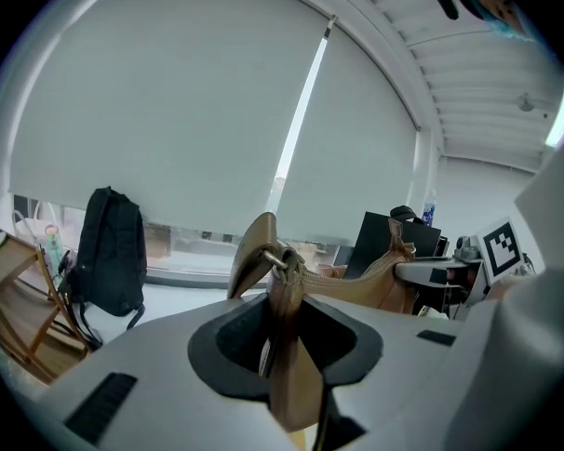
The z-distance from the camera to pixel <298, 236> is 79.3 cm.
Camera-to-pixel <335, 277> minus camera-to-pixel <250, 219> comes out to 19.4 cm.
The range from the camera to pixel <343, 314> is 6.7 cm.
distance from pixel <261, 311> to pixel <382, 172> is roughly 140.1 cm
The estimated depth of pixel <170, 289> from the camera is 58.8 cm.
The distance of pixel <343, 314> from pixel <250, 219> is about 64.6 cm.
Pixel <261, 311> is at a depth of 8.7 cm.
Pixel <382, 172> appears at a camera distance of 102.4 cm.
